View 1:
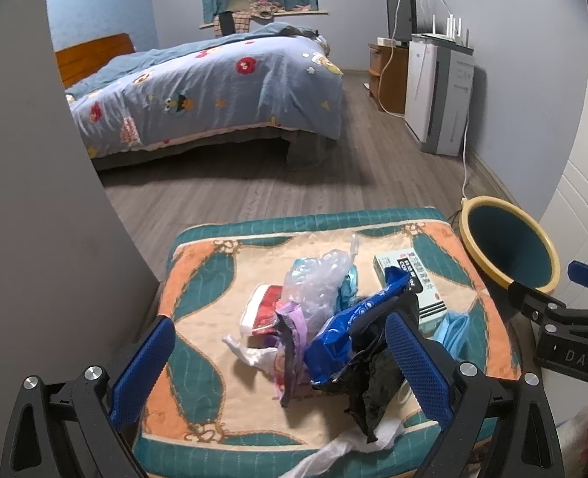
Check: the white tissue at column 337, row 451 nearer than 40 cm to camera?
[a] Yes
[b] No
[a] Yes
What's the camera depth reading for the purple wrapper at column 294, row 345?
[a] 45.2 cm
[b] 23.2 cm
[b] 23.2 cm
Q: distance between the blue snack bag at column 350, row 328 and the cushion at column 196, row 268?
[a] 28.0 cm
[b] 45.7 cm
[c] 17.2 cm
[a] 28.0 cm
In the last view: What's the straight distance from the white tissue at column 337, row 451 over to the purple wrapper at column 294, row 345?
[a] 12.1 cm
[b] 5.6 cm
[a] 12.1 cm
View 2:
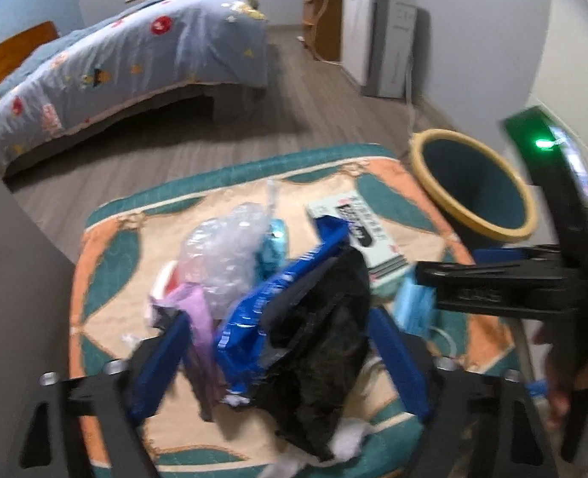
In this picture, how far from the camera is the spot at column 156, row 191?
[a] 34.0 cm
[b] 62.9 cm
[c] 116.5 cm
[a] 34.0 cm
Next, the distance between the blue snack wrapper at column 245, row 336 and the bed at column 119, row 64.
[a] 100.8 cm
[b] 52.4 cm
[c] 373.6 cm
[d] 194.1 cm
[a] 100.8 cm
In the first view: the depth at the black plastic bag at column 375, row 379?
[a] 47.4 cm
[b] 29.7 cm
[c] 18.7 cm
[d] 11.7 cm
[c] 18.7 cm
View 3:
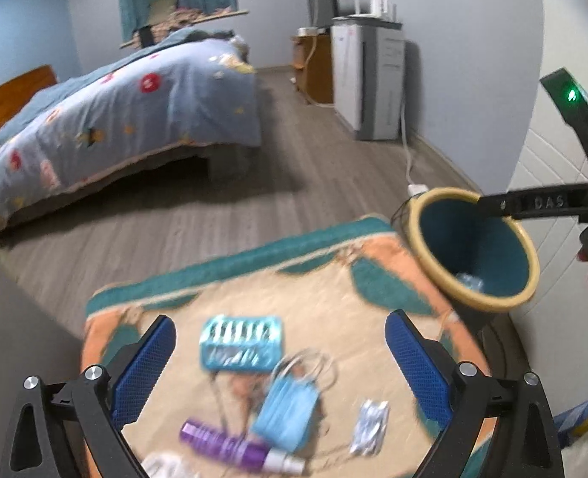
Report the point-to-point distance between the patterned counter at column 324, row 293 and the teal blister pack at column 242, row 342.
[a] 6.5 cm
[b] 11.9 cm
[b] 11.9 cm
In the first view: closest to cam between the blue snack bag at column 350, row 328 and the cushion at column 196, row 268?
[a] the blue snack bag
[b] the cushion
[a] the blue snack bag
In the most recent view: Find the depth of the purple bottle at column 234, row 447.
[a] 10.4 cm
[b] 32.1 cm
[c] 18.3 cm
[c] 18.3 cm
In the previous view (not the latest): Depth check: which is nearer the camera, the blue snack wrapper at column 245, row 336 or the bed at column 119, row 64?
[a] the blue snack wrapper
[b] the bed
[a] the blue snack wrapper
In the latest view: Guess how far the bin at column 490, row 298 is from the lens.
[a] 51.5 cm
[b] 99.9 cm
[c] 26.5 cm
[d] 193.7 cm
[c] 26.5 cm
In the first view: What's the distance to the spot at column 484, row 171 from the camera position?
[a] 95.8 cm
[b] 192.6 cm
[a] 95.8 cm
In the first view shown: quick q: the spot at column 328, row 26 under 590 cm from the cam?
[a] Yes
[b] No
[a] Yes
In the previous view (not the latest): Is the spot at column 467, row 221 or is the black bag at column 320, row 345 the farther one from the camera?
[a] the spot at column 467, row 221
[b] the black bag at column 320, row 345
[a] the spot at column 467, row 221
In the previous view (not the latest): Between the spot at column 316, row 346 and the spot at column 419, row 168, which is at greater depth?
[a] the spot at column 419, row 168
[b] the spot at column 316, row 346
[a] the spot at column 419, row 168
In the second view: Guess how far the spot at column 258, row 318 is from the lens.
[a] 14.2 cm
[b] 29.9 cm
[a] 14.2 cm
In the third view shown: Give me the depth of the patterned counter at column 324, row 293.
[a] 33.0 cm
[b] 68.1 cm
[a] 33.0 cm
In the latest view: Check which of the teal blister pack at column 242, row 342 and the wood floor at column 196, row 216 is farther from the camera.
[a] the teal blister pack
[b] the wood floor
[b] the wood floor
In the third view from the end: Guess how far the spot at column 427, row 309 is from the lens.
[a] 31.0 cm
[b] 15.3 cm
[a] 31.0 cm
